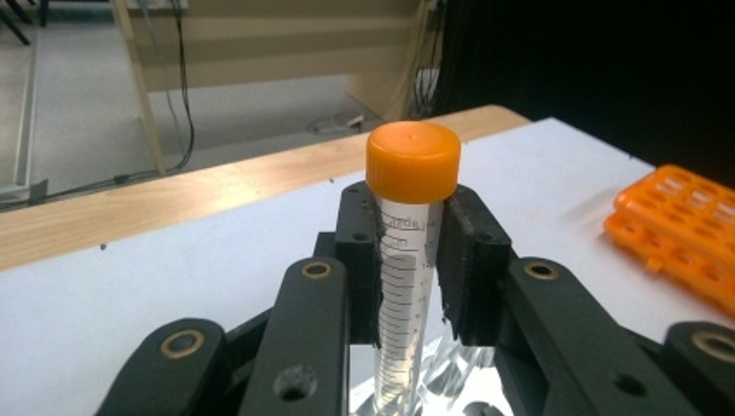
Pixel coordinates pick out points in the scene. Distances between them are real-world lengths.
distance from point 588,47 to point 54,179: 1.86m
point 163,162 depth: 1.45m
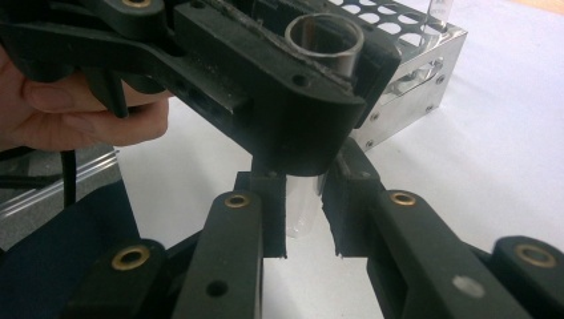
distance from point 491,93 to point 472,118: 0.04m
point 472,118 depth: 0.25m
